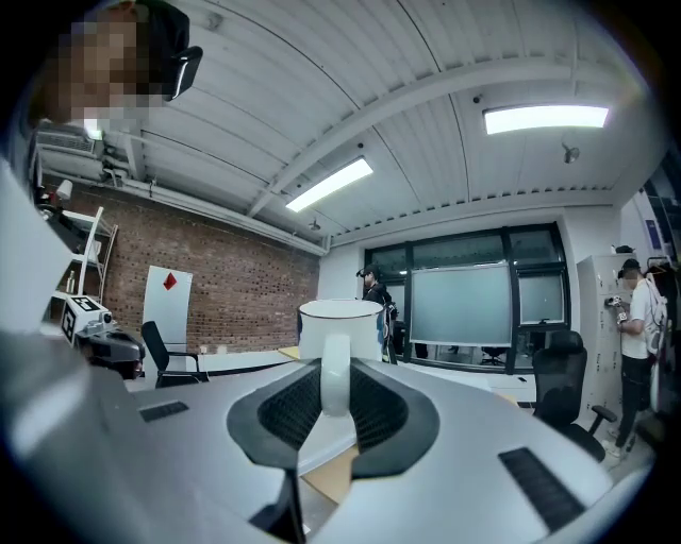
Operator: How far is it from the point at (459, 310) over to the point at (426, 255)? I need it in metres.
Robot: roughly 1.19 m
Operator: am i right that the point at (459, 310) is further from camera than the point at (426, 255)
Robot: no
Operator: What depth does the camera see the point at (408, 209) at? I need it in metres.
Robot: roughly 2.51 m
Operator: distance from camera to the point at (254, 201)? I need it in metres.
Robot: roughly 2.40 m
